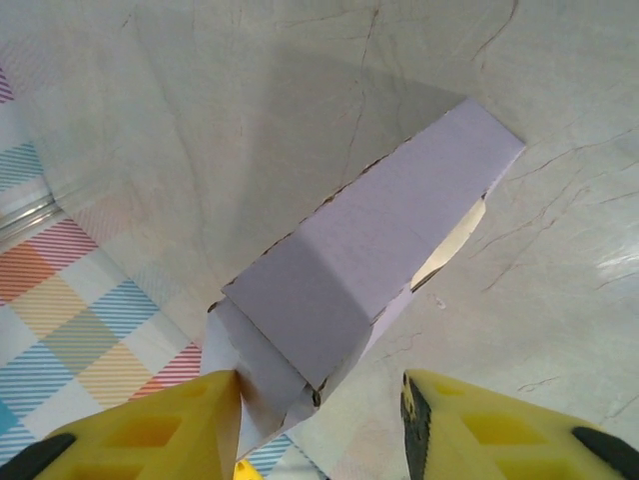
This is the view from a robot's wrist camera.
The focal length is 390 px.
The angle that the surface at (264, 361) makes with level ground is 57 deg.
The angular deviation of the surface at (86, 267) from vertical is 1 deg.
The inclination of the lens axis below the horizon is 35 deg.
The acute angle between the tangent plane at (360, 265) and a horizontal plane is 88 deg.
